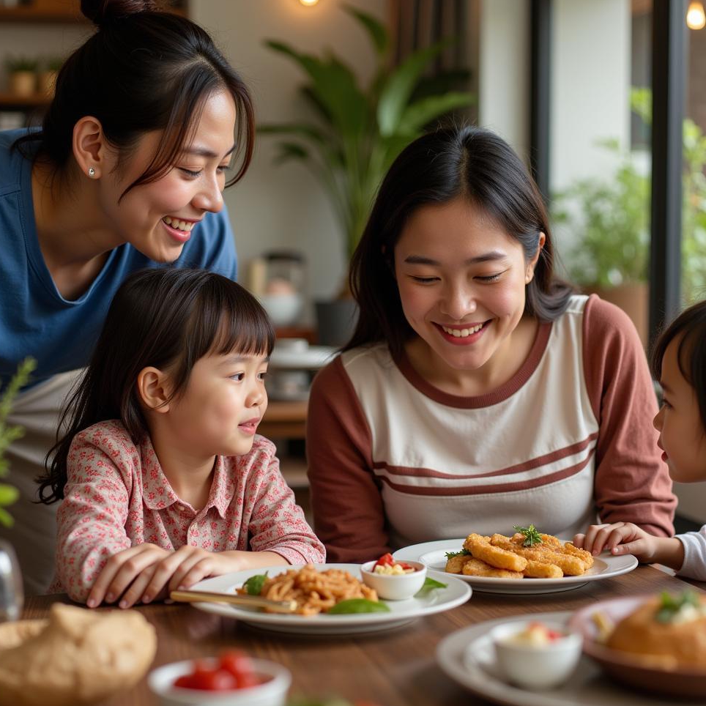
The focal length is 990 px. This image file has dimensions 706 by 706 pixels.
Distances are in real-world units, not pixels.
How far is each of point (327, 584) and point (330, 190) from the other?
4.49 m

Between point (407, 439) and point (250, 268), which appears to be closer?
point (407, 439)

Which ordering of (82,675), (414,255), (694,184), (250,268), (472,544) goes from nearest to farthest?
(82,675) → (472,544) → (414,255) → (694,184) → (250,268)

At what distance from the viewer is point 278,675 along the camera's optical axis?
2.72ft

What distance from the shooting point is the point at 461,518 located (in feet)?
5.78

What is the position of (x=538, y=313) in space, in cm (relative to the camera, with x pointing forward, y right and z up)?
(186, 35, 7)

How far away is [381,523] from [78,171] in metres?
0.88

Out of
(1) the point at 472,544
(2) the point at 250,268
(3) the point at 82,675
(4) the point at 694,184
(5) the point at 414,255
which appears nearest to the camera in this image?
(3) the point at 82,675

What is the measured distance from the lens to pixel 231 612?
44.9 inches

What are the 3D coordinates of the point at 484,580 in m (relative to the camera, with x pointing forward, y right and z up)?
(1.30, 0.17, -0.30)

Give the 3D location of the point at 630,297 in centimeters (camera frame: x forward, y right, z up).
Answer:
(396, 111, 22)

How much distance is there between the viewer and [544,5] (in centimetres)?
456

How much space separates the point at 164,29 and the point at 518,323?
0.85 meters

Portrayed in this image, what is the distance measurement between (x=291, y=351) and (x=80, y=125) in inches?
85.7

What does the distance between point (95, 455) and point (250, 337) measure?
1.00ft

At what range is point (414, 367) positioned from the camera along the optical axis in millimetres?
1895

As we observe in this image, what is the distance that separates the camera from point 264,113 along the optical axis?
566 centimetres

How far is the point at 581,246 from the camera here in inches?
171

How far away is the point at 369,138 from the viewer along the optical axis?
5334 mm

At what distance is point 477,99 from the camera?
4802 mm

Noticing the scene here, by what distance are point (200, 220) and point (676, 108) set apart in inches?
78.6

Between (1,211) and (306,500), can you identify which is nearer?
(1,211)
